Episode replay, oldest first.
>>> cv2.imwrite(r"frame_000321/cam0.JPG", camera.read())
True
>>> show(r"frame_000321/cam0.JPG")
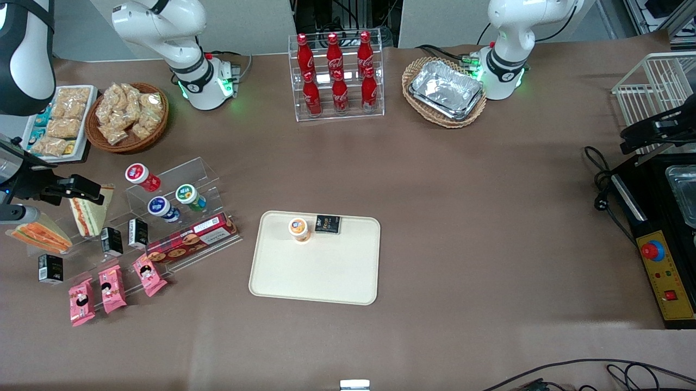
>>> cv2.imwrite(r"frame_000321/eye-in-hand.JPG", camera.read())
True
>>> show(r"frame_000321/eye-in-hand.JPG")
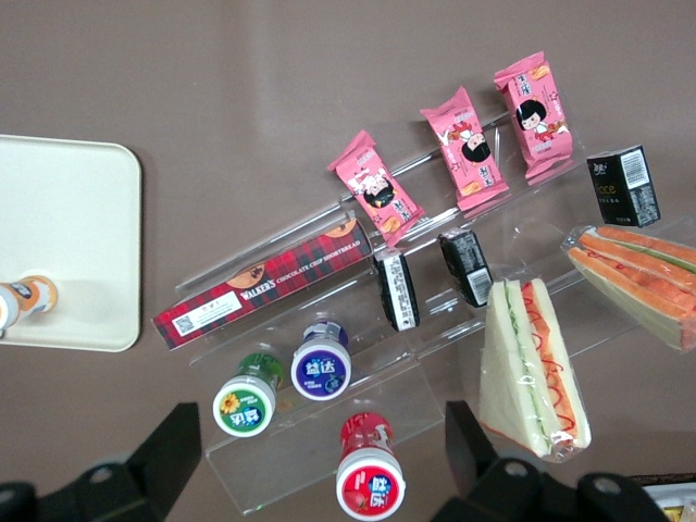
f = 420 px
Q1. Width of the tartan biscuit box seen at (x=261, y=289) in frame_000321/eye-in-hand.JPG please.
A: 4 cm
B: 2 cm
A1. A

